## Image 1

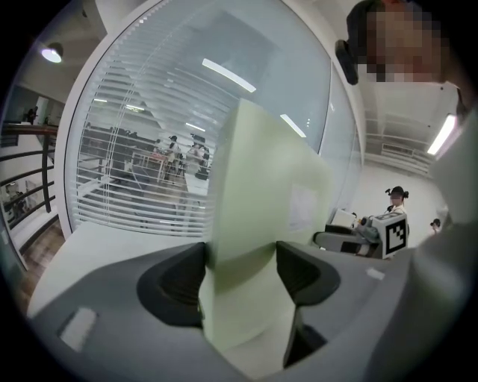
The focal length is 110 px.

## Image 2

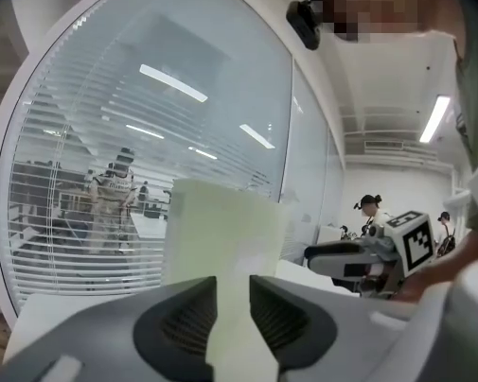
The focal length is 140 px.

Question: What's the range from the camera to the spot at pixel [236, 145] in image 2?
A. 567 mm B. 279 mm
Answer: A

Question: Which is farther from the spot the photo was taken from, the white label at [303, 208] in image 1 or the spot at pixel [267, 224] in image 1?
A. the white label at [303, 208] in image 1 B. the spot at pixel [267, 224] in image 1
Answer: A

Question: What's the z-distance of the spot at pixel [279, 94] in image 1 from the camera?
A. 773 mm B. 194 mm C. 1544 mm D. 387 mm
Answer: D

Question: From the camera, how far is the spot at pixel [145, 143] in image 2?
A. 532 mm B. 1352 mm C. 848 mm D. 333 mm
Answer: D

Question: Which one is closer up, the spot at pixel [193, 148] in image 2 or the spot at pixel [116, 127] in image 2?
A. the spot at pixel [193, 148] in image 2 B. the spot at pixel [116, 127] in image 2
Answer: B

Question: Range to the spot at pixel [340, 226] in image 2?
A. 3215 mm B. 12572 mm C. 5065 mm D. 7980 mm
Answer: A

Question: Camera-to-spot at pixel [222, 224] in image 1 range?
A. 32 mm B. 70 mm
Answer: B

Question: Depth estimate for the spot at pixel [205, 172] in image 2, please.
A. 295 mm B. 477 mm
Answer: B

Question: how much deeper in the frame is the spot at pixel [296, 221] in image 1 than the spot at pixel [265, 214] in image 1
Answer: 21 mm

